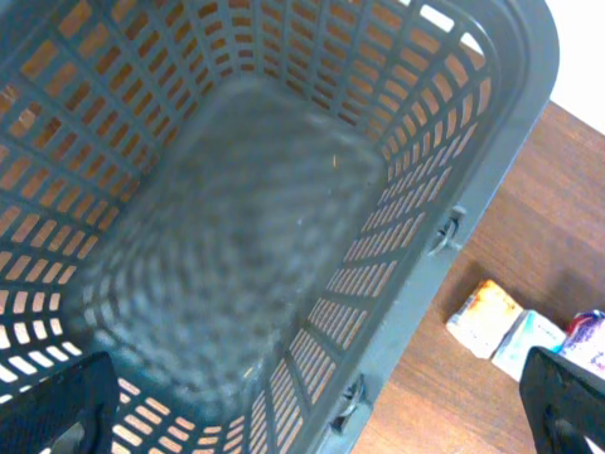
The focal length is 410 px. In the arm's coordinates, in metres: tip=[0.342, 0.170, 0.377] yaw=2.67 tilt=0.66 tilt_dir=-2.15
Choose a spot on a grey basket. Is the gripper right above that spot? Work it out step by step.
Grey basket: at (255, 149)
Going straight down, the gripper lands at: (293, 324)
Error right in the image ≈ -0.049 m
Error up in the image ≈ 0.198 m
Image right, in the arm's axes = (cos(yaw), sin(yaw)) = (cos(2.67), sin(2.67)) = (-0.891, 0.454)
Image up, in the arm's axes = (-sin(yaw), cos(yaw)) = (-0.454, -0.891)
Move = error right × image right + error up × image up = -0.049 × (-0.891, 0.454) + 0.198 × (-0.454, -0.891) = (-0.046, -0.199) m
Goal = tip + move = (0.342, 0.170) + (-0.046, -0.199) = (0.296, -0.029) m
Length of the move = √((-0.046)² + (-0.199)²) = 0.204 m
Lined up (within 0.02 m)? 0.204 ≥ 0.02, so no
